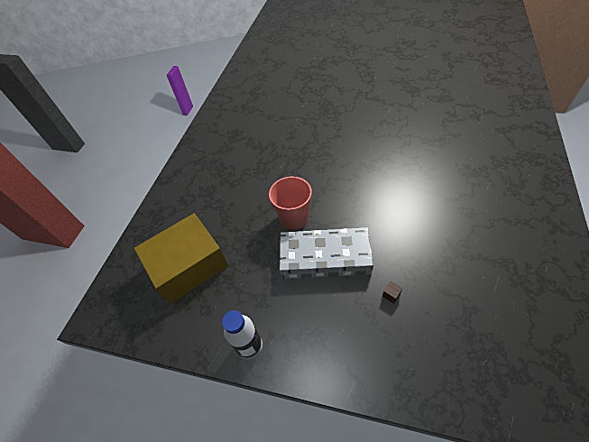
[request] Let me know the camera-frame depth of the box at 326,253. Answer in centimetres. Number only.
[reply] 65.6
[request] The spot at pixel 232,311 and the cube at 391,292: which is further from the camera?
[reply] cube at 391,292
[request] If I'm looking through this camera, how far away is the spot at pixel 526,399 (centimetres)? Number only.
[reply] 52.6
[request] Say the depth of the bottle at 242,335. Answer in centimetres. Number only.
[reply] 51.6
